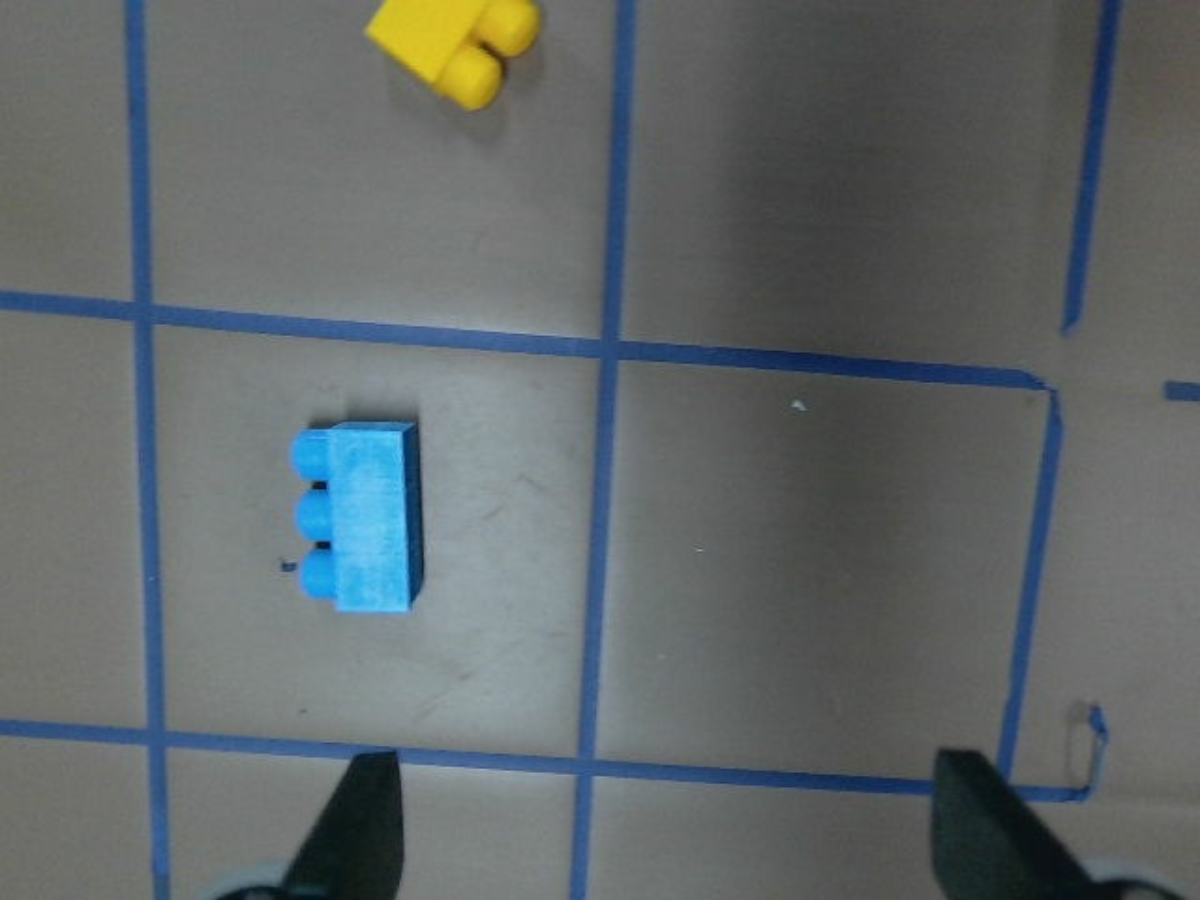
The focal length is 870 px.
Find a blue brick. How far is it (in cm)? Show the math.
Location: (366, 516)
Opposite edges: (354, 421), (360, 612)
Apparent size = sqrt((360 - 354)^2 + (612 - 421)^2) = 191 px
Physical size ≈ 9.8 cm
Distance from the camera = focal length * physical size / apparent size = 870 * 9.8 / 191 = 44.6 cm
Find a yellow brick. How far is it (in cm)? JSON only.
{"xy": [460, 38], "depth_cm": 39.8}
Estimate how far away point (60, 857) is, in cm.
49.9
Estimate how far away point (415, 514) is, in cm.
45.5
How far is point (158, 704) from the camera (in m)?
0.48
